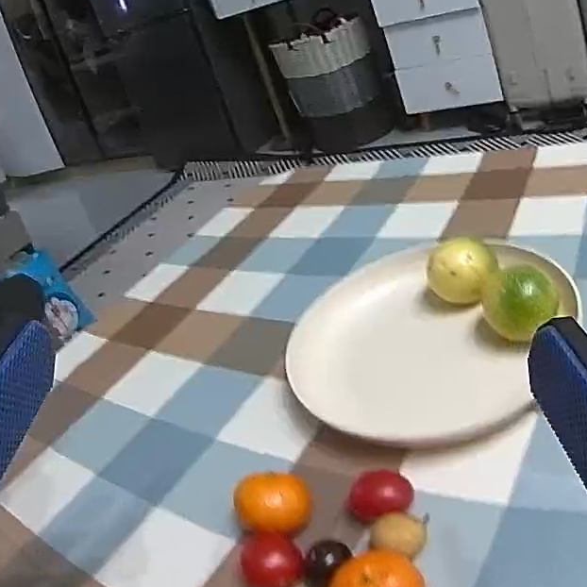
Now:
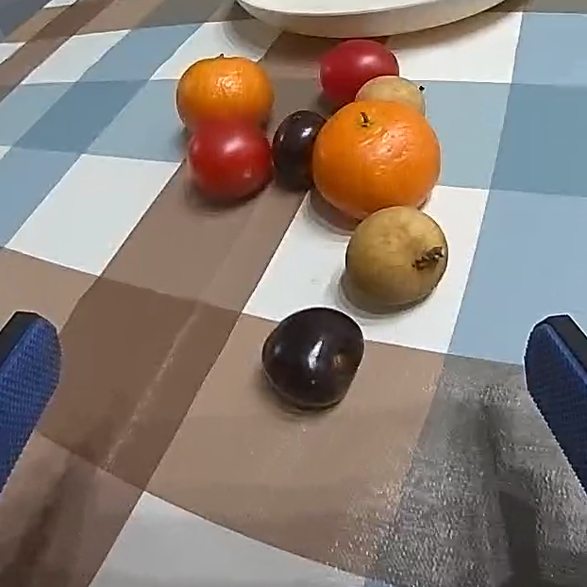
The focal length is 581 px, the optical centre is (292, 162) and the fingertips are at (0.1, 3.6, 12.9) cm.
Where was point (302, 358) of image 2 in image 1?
out of view
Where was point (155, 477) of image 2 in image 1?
out of view
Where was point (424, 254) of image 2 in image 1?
out of view
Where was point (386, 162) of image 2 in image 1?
out of view
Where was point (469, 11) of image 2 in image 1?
[484, 430]
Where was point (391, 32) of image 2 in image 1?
[416, 445]
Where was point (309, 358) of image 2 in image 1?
out of view
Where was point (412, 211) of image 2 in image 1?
out of view
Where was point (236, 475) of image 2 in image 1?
out of view
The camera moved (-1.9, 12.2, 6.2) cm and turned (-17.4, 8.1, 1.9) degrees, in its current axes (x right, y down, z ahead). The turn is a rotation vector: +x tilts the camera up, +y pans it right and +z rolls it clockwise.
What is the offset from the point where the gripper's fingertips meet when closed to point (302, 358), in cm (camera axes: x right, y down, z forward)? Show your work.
Match in image 1: out of view, so can't triangulate
Depth by eye ≈ 14.1 cm
Right of the camera ≈ 0.3 cm
Down from the camera ≈ 5.0 cm
From the fingertips = (right, down, depth) − fingertips = (0.3, 5.0, 14.1) − (0.1, 3.6, 12.9) = (0.2, 1.4, 1.2) cm
Between the fingers? maybe
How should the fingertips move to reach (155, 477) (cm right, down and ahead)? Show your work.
Match in image 1: out of view, so can't triangulate
Depth by eye ≈ 14.3 cm
Right of the camera ≈ -3.9 cm
Down from the camera ≈ 8.9 cm
From the fingertips = (right, down, depth) − fingertips = (-3.9, 8.9, 14.3) − (0.1, 3.6, 12.9) = (-4.0, 5.3, 1.4) cm
Between the fingers? no
